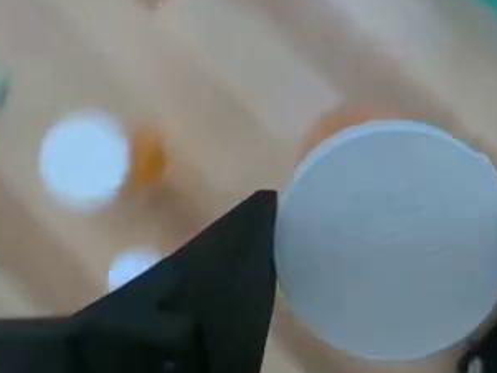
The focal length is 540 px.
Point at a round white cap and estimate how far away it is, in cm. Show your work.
Position in the image: (395, 226)
Opposite edges: (393, 121), (393, 358)
Apparent size = 358 − 121 = 237 px
Real size ≈ 4.3 cm
Depth = focal length × real size / apparent size = 540 × 4.3 / 237 = 9.8 cm
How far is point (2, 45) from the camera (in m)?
0.333
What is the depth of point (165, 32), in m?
0.331
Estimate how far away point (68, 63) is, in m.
0.331
